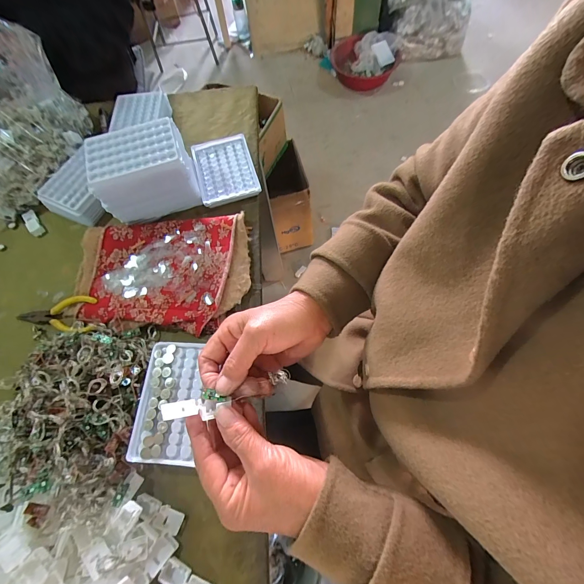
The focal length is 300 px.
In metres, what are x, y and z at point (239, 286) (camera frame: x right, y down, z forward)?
(-0.072, -0.007, 0.410)

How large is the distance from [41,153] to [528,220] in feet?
2.062

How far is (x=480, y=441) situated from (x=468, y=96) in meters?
1.907

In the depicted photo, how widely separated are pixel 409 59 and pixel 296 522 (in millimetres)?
1990

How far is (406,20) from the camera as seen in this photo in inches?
56.35

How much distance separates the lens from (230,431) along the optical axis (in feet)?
0.786

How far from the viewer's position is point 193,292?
407 millimetres

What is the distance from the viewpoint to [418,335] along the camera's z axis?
0.755 ft

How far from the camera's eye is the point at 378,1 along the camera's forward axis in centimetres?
138.0

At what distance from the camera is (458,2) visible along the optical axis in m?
1.368

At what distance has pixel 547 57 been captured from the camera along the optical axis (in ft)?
0.530

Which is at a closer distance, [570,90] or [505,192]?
[570,90]

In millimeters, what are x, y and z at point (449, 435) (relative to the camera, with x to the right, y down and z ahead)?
(108, 98, 204)

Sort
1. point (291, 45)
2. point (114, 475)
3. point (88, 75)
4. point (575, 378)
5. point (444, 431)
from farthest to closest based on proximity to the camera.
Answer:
point (291, 45)
point (88, 75)
point (114, 475)
point (444, 431)
point (575, 378)

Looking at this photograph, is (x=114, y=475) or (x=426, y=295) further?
(x=114, y=475)

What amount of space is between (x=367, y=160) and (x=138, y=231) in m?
1.310

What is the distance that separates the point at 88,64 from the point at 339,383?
3.108ft

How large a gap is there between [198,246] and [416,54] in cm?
177.1

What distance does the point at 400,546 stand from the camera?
0.195m

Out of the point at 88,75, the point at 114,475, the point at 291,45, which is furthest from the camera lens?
the point at 291,45

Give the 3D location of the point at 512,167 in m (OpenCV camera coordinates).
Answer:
(0.135, -0.077, 0.183)

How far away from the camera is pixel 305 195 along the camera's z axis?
3.221 feet
